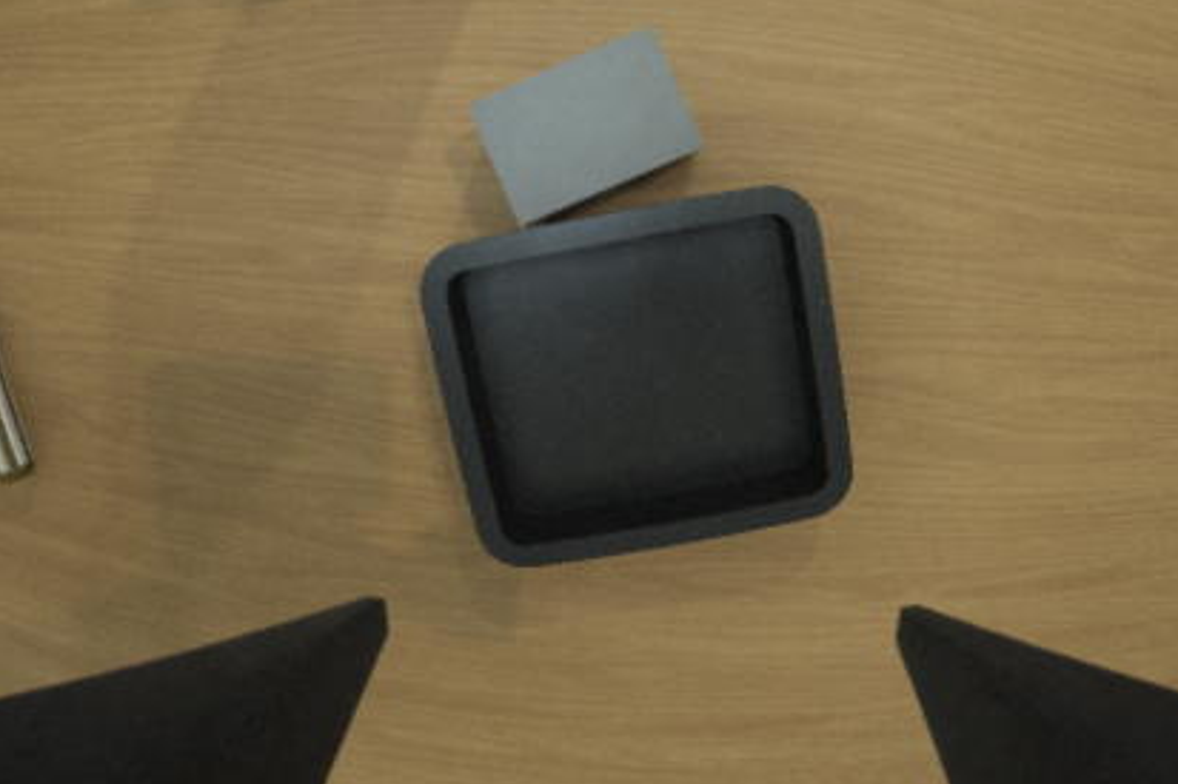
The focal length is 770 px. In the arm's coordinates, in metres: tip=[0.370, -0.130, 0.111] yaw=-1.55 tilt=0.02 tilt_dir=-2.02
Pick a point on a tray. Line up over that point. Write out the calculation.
Tray: pixel (643, 377)
Where the gripper would land: (636, 363)
Offset right in the picture ≈ 0.003 m
Offset up in the picture ≈ -0.004 m
Picture right, in the arm's axes = (cos(yaw), sin(yaw)) = (cos(-1.55), sin(-1.55)) = (0.021, -1.000)
Picture up, in the arm's axes = (-sin(yaw), cos(yaw)) = (1.000, 0.021)
Move = offset right * picture right + offset up * picture up = 0.003 * (0.021, -1.000) + (-0.004) * (1.000, 0.021) = (-0.004, -0.003) m
New position = tip + move = (0.370, -0.130) + (-0.004, -0.003) = (0.366, -0.133) m
Length of the move = sqrt((-0.004)^2 + (-0.003)^2) = 0.005 m
Lined up before moving (within 0.02 m)? 0.005 < 0.02, so yes
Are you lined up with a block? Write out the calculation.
Block: pixel (586, 126)
Where the gripper would land: (636, 363)
Offset right in the picture ≈ -0.014 m
Offset up in the picture ≈ 0.066 m
Picture right, in the arm's axes = (cos(yaw), sin(yaw)) = (cos(-1.55), sin(-1.55)) = (0.021, -1.000)
Picture up, in the arm's axes = (-sin(yaw), cos(yaw)) = (1.000, 0.021)
Move = offset right * picture right + offset up * picture up = -0.014 * (0.021, -1.000) + 0.066 * (1.000, 0.021) = (0.066, 0.015) m
New position = tip + move = (0.370, -0.130) + (0.066, 0.015) = (0.436, -0.115) m
Length of the move = sqrt(0.066^2 + 0.015^2) = 0.068 m
Lined up (within 0.02 m)? 0.068 >= 0.02, so no
